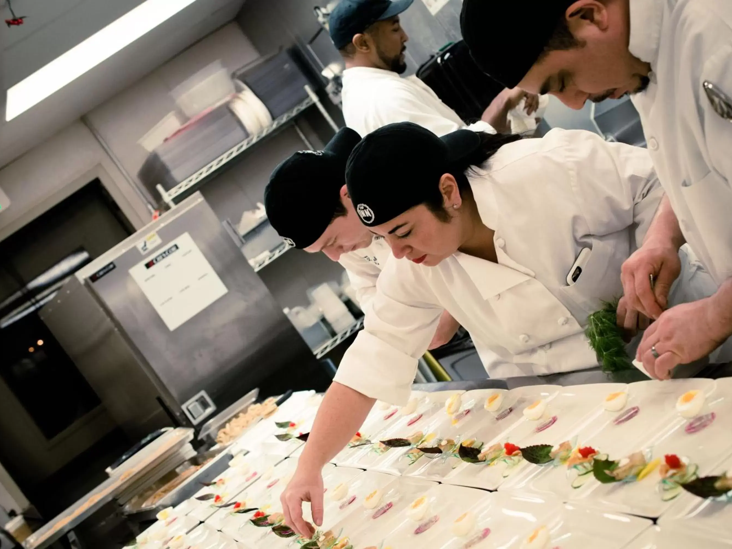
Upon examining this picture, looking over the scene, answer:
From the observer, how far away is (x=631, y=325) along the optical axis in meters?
1.46

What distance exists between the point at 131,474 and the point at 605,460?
269 cm

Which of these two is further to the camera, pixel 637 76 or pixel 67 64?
pixel 67 64

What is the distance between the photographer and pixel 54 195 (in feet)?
16.6

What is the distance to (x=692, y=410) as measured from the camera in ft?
3.40

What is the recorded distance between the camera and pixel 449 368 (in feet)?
13.2

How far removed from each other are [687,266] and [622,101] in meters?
1.72

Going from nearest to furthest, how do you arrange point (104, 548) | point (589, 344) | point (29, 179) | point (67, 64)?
point (589, 344) < point (104, 548) < point (67, 64) < point (29, 179)

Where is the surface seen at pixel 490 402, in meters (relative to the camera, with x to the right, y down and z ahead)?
(0.28, 0.28, 1.61)

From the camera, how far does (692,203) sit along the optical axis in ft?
4.01

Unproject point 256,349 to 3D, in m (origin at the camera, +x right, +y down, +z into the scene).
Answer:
(-0.64, 0.44, 4.28)

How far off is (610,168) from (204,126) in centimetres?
341

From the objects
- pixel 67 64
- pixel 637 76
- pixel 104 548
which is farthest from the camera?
pixel 67 64

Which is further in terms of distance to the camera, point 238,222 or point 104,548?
point 238,222

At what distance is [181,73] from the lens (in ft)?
17.2

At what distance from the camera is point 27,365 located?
5380 millimetres

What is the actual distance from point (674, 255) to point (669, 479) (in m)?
0.61

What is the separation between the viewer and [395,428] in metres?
1.96

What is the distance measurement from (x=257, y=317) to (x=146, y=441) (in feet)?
3.23

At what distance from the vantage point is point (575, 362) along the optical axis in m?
1.69

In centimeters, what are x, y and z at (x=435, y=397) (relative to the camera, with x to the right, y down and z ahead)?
(19, 33, 195)

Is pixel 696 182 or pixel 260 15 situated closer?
pixel 696 182

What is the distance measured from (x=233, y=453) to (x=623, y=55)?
2.28m
